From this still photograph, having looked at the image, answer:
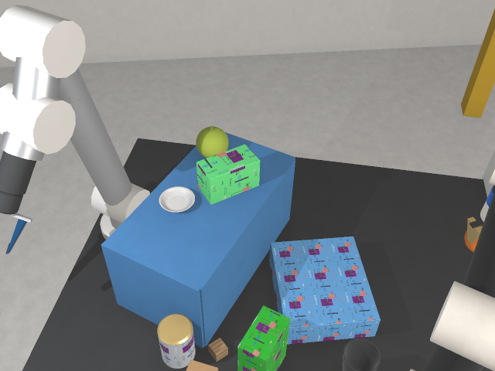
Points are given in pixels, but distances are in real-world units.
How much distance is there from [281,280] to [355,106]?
2.401 metres

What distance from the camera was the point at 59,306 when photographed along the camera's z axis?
4.209ft

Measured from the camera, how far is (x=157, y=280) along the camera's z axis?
3.645 ft

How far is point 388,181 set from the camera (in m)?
1.610

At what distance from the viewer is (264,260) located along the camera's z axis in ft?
4.557

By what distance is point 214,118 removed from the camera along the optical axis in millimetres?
3344

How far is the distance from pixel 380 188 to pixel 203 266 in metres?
0.708

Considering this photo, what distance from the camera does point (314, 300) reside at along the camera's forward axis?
1220mm

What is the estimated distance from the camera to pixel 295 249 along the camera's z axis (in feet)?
4.351

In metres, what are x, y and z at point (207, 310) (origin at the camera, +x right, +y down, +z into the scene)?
(-0.084, 0.265, 1.136)

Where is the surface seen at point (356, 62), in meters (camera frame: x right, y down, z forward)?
(0.783, -0.877, 3.834)

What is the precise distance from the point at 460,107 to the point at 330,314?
8.793 feet

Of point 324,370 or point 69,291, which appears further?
point 69,291

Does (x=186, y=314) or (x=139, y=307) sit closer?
(x=186, y=314)

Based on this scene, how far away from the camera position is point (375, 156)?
10.193 feet

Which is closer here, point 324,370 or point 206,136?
point 324,370

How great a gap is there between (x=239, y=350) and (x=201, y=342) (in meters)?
0.166
